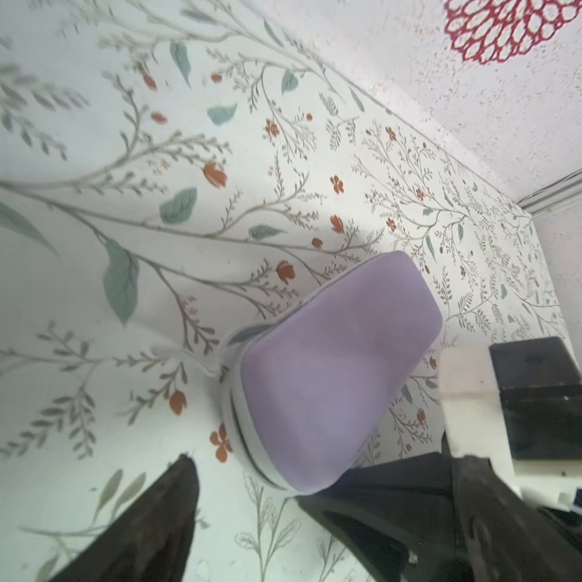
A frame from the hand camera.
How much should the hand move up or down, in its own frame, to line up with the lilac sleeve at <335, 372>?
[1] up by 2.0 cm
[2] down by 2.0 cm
[2] down by 2.0 cm
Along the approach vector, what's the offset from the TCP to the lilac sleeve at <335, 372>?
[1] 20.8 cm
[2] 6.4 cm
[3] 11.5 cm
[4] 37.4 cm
[2] 6.4 cm
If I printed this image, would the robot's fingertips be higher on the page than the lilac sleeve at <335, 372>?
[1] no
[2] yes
[1] no
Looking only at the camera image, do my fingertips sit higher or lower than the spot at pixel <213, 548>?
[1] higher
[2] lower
[1] higher
